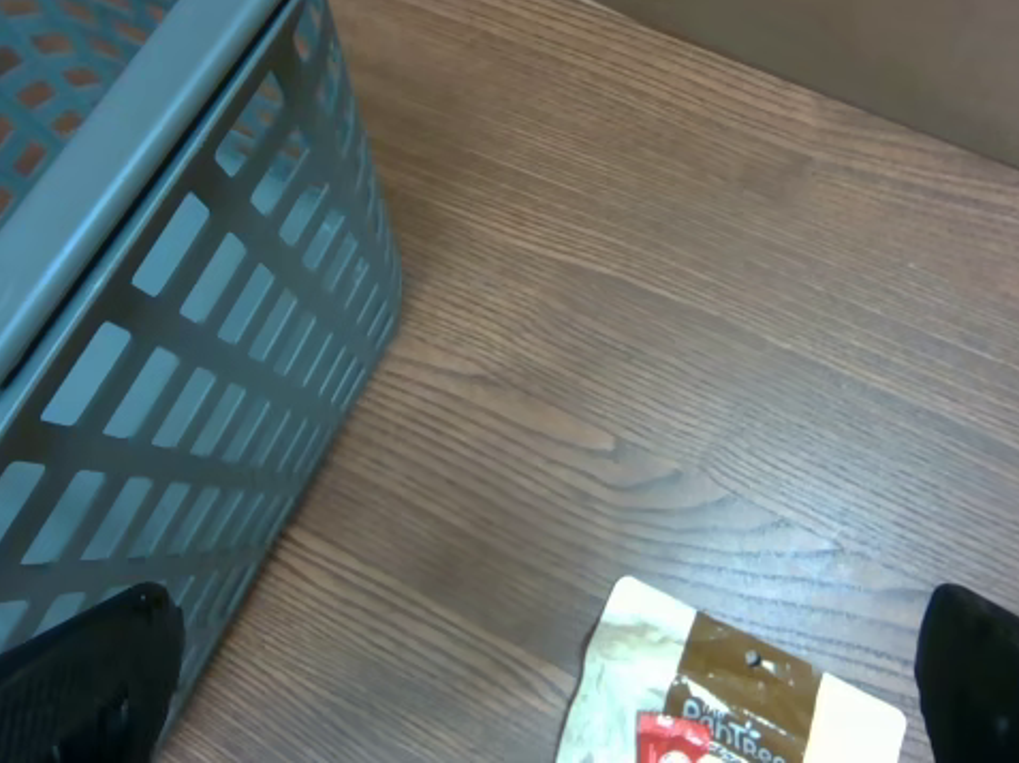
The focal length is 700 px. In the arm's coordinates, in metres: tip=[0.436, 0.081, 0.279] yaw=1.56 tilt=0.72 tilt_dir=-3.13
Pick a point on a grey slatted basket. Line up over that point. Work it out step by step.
Grey slatted basket: at (122, 381)
Going straight down, the gripper lands at: (550, 585)
Error right in the image ≈ -0.107 m
Error up in the image ≈ 0.053 m
Image right, in the arm's axes = (cos(yaw), sin(yaw)) = (cos(1.56), sin(1.56)) = (0.011, 1.000)
Image up, in the arm's axes = (-sin(yaw), cos(yaw)) = (-1.000, 0.011)
Move = error right × image right + error up × image up = -0.107 × (0.011, 1.000) + 0.053 × (-1.000, 0.011) = (-0.054, -0.106) m
Goal = tip + move = (0.436, 0.081) + (-0.054, -0.106) = (0.382, -0.025) m
Length of the move = √((-0.054)² + (-0.106)²) = 0.119 m
Lined up before the move (within 0.02 m)? 0.119 ≥ 0.02, so no
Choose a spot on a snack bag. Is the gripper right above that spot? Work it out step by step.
Snack bag: at (673, 665)
Going straight down, the gripper lands at: (550, 585)
Error right in the image ≈ 0.062 m
Error up in the image ≈ -0.038 m
Image right, in the arm's axes = (cos(yaw), sin(yaw)) = (cos(1.56), sin(1.56)) = (0.011, 1.000)
Image up, in the arm's axes = (-sin(yaw), cos(yaw)) = (-1.000, 0.011)
Move = error right × image right + error up × image up = 0.062 × (0.011, 1.000) + (-0.038) × (-1.000, 0.011) = (0.039, 0.062) m
Goal = tip + move = (0.436, 0.081) + (0.039, 0.062) = (0.475, 0.143) m
Length of the move = √(0.039² + 0.062²) = 0.073 m
Lined up (within 0.02 m)? 0.073 ≥ 0.02, so no
